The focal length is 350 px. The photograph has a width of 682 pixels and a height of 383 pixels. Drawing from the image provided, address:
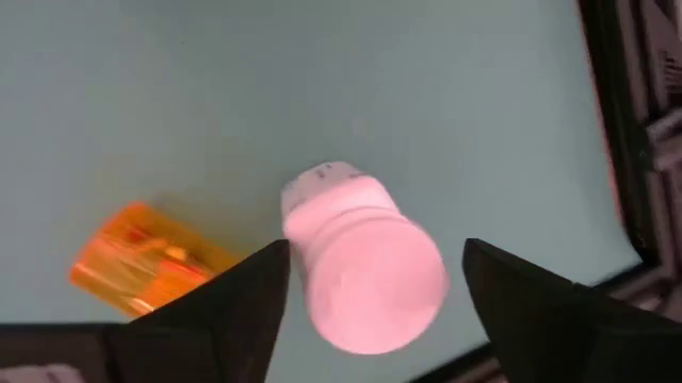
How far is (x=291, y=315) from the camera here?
6.96 inches

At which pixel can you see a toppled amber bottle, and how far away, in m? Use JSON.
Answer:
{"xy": [144, 255], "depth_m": 0.130}

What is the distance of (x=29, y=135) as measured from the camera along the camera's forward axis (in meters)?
0.14

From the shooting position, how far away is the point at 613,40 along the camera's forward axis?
0.17 m

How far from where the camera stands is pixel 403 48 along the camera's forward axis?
6.40 inches

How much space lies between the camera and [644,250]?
20.3 centimetres

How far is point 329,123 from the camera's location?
0.16 metres

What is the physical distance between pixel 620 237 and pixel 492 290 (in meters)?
0.17

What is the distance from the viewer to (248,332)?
73 millimetres

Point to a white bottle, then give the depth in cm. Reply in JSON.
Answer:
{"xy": [362, 261], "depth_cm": 9.3}

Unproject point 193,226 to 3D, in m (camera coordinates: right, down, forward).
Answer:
(-0.069, 0.015, 0.160)

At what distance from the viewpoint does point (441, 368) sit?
0.20 metres

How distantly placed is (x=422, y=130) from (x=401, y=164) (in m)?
0.02

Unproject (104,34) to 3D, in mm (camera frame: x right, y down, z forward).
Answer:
(-96, -65, 139)

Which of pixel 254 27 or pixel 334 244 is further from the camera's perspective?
pixel 254 27

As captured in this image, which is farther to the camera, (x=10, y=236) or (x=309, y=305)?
(x=10, y=236)

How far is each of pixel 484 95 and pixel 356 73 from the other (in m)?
0.07

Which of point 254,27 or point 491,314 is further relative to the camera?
point 254,27
